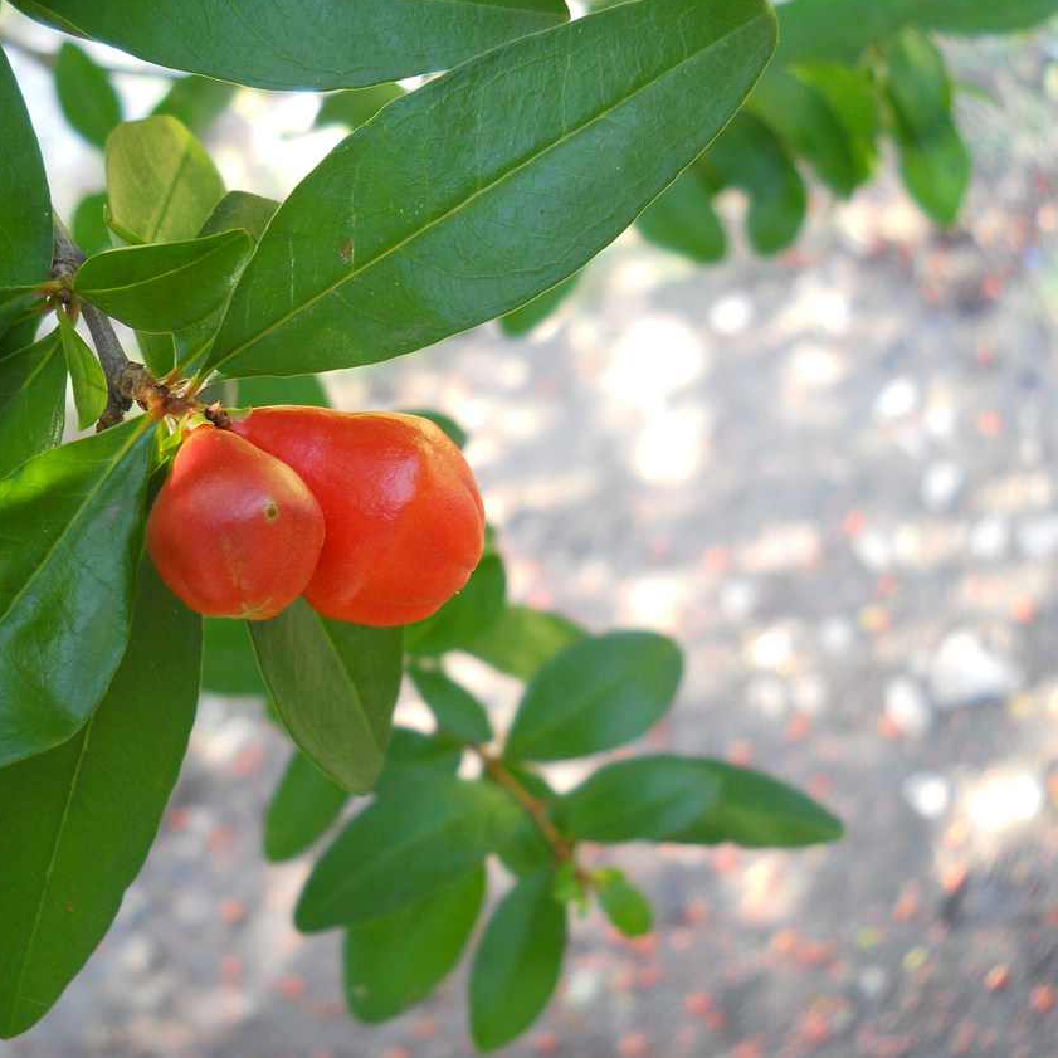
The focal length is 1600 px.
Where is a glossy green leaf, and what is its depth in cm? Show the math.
Pixel: (492, 184)
Endpoints: (211, 361), (769, 8)
Size in pixels = sqrt((769 - 211)^2 + (361 - 8)^2) = 660 px
True size: about 5.9 cm
Distance from the camera = focal length * true size / size in pixels = 1600 * 5.9 / 660 = 14.3 cm
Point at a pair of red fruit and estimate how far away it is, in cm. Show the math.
Pixel: (318, 517)
Endpoints: (150, 521), (484, 517)
Size in pixels = sqrt((484 - 150)^2 + (521 - 517)^2) = 334 px
True size: about 3.0 cm
Distance from the camera = focal length * true size / size in pixels = 1600 * 3.0 / 334 = 14.4 cm
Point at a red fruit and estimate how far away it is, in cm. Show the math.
Pixel: (379, 508)
Endpoints: (303, 406), (445, 599)
Size in pixels = sqrt((445 - 303)^2 + (599 - 406)^2) = 240 px
True size: about 2.1 cm
Distance from the camera = focal length * true size / size in pixels = 1600 * 2.1 / 240 = 14.0 cm
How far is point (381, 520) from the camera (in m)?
0.14
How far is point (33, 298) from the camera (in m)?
0.16
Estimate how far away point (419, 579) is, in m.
0.14
